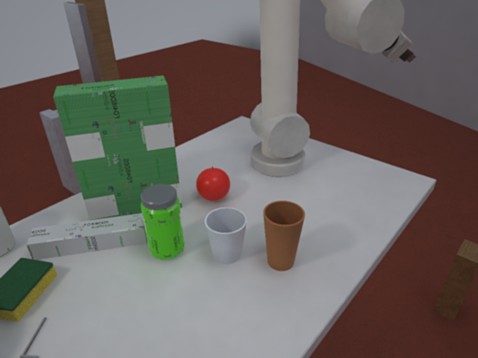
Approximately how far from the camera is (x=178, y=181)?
2.438 feet

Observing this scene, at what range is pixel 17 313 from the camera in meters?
0.541

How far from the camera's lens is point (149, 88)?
2.067ft

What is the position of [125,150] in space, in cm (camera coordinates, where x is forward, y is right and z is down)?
(67.5, -20.8, -5.3)

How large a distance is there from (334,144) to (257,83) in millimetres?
1686

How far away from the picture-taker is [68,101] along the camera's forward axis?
60.2 centimetres

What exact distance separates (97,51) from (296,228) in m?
2.654

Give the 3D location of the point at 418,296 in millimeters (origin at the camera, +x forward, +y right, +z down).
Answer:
(1718, 836, 548)

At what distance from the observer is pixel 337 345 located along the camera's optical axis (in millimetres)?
1513

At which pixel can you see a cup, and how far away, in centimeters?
(282, 235), 57.2 centimeters

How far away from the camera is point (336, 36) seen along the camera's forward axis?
2.488 feet

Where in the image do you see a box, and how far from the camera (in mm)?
[87,236], 651 mm

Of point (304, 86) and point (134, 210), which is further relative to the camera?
point (304, 86)

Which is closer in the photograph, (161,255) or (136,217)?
(161,255)

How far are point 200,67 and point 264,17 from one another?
14.489 ft

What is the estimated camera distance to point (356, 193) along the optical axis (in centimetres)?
81.6

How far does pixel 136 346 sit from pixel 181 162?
20.14 inches

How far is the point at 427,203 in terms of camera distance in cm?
232.0
